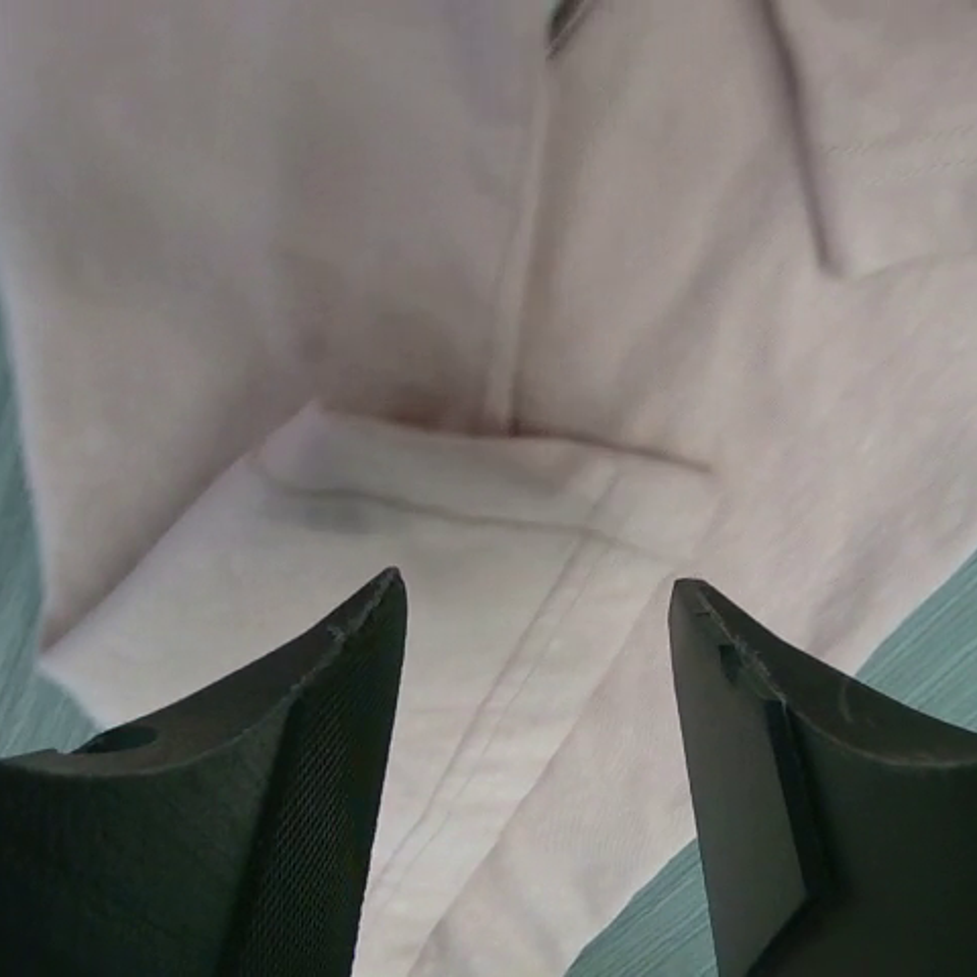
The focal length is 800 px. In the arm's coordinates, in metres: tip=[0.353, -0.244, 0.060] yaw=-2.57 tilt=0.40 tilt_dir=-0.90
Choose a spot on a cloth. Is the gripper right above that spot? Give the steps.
Cloth: pixel (371, 285)
Where the gripper would land: (552, 486)
Offset right in the picture ≈ -0.038 m
Offset up in the picture ≈ 0.047 m
Picture right, in the arm's axes = (cos(yaw), sin(yaw)) = (cos(-2.57), sin(-2.57)) = (-0.841, -0.541)
Picture up, in the arm's axes = (-sin(yaw), cos(yaw)) = (0.541, -0.841)
Move = offset right × picture right + offset up × picture up = -0.038 × (-0.841, -0.541) + 0.047 × (0.541, -0.841) = (0.057, -0.019) m
New position = tip + move = (0.353, -0.244) + (0.057, -0.019) = (0.410, -0.263) m
Distance to move = √(0.057² + (-0.019)²) = 0.060 m
Lined up (within 0.02 m)? 0.060 ≥ 0.02, so no
